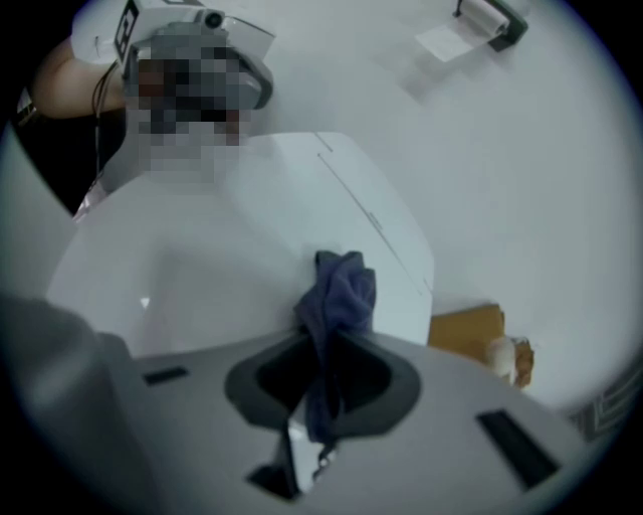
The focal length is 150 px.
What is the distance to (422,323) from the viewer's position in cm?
22.2

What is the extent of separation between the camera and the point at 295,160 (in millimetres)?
171

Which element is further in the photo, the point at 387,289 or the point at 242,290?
the point at 387,289

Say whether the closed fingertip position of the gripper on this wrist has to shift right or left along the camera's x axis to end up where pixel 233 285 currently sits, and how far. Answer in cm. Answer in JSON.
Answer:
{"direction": "left", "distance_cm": 5.3}

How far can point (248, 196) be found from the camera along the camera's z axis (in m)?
0.119

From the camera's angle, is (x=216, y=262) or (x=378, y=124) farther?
(x=378, y=124)

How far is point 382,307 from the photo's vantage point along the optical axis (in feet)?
0.568

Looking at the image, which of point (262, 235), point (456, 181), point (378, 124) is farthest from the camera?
point (378, 124)

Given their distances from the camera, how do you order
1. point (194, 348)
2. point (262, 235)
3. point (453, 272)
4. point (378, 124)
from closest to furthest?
point (194, 348) < point (262, 235) < point (378, 124) < point (453, 272)

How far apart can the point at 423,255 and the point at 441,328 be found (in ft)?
1.417

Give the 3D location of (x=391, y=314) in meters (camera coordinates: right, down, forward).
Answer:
(0.087, 0.077, 0.179)

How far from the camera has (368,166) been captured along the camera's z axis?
297 millimetres

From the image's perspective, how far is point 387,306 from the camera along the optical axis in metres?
0.179

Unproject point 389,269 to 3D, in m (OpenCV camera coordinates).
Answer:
(0.095, 0.021, 0.208)

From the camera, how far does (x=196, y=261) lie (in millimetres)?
82

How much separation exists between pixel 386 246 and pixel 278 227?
166 mm

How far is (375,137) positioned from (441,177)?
0.235 m

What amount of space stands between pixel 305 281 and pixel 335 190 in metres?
0.132

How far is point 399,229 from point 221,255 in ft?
0.939

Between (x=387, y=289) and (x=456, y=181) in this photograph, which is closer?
(x=387, y=289)

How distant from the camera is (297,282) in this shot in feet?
0.398

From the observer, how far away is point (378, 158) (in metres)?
0.424

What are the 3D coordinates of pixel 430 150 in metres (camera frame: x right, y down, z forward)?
(0.304, -0.296, 0.328)

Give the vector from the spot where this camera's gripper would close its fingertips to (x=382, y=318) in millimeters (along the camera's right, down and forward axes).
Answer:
(77, 23, 60)

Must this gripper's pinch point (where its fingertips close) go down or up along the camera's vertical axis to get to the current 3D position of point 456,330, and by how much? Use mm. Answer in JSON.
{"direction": "down", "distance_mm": 239}

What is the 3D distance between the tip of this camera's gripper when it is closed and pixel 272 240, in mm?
74

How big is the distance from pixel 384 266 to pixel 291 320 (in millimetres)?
148
